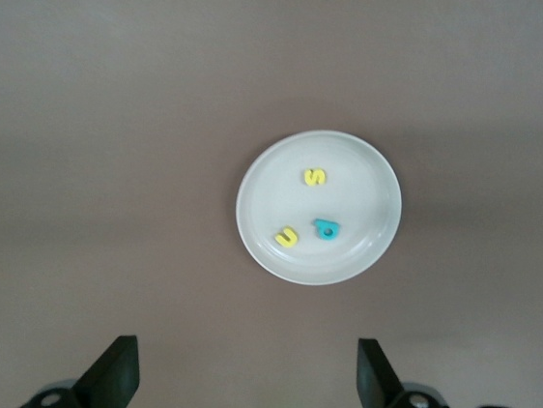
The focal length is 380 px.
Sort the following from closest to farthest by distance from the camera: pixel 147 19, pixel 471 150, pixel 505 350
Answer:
pixel 147 19
pixel 471 150
pixel 505 350

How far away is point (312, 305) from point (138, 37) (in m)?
0.395

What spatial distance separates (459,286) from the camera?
0.507 metres

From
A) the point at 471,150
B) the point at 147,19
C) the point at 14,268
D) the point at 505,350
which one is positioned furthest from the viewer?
the point at 505,350

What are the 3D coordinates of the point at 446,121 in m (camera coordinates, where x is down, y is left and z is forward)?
(-0.096, -0.205, 0.434)

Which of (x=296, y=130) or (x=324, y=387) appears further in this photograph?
(x=324, y=387)

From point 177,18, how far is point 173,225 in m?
0.240

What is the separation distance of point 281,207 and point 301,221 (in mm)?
32

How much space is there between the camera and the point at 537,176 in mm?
454

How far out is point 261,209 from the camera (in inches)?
18.24

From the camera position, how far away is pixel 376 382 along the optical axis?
0.117 metres

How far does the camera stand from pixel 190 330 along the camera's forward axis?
21.07 inches

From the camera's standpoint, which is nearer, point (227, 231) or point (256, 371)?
point (227, 231)

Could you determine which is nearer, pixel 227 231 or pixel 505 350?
pixel 227 231

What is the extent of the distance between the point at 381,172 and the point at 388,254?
0.120m

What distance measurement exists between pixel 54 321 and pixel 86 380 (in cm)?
49.8

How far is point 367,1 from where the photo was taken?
0.393 metres

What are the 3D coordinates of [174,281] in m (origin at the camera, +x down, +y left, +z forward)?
(0.106, 0.132, 0.508)

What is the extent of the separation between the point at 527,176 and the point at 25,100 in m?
0.603

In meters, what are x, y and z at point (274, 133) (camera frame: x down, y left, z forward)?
(-0.082, -0.004, 0.440)

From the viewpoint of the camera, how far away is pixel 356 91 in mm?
423

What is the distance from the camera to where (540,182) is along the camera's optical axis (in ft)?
1.499

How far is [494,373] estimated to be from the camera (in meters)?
0.557
